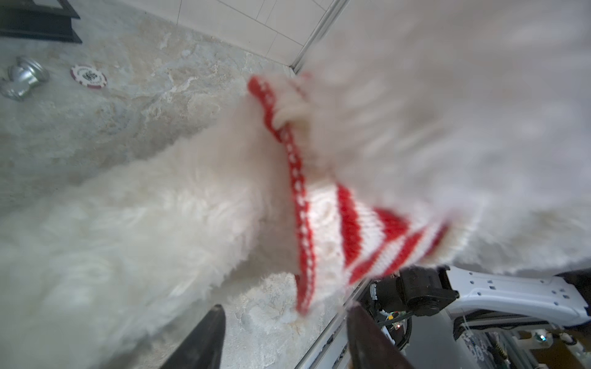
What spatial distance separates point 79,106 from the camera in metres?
0.294

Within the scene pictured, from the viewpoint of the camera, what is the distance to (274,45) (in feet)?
2.410

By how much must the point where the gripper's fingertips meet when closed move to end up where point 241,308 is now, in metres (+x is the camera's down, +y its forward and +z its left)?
(0.101, 0.207, 0.062)

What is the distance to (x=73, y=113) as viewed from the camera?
28.4 centimetres

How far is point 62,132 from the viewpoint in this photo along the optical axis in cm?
26.6

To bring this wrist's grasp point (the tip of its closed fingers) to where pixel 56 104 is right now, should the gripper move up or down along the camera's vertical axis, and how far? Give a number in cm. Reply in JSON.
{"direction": "up", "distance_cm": 16.8}

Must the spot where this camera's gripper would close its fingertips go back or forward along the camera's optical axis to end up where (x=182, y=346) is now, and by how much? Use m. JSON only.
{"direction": "back", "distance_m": 0.025}

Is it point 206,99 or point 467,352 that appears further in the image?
point 467,352

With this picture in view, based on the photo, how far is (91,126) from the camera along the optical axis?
0.291 meters

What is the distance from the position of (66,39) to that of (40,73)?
10.4 centimetres

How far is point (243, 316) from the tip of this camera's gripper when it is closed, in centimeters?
23.8

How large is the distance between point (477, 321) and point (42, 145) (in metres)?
1.002

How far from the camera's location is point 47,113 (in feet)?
0.874

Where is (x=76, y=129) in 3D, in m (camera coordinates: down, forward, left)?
(-0.086, 0.278, 0.282)

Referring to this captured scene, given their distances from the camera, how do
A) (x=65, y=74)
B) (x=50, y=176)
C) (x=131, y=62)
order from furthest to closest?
1. (x=131, y=62)
2. (x=65, y=74)
3. (x=50, y=176)

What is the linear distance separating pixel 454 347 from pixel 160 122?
92.8cm

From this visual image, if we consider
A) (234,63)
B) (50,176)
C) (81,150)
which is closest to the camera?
(50,176)

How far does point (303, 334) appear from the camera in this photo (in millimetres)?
341

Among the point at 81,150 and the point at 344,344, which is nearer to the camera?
the point at 81,150

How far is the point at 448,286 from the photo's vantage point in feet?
1.202

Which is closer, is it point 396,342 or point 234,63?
point 396,342

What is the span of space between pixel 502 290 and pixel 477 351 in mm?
534

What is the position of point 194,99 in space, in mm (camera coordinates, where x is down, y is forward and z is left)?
(-192, 432, 190)

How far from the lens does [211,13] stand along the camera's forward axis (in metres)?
0.556

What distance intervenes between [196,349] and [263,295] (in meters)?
0.281

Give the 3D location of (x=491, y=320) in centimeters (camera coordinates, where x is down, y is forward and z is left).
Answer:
(32.0, 57.1, -57.7)
